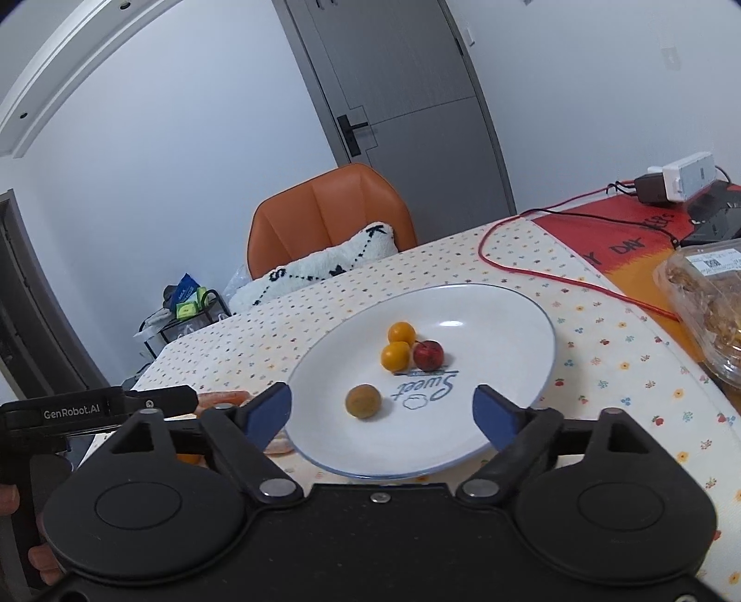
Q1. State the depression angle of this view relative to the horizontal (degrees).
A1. 24

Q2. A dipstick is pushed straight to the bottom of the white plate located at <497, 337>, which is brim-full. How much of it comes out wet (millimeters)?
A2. 33

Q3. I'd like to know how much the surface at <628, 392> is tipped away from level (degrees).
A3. 0

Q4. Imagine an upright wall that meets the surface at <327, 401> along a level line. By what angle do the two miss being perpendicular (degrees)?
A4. 38

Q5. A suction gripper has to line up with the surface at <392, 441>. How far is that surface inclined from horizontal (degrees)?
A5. 1

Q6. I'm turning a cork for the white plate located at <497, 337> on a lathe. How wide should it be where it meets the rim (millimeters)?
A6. 194

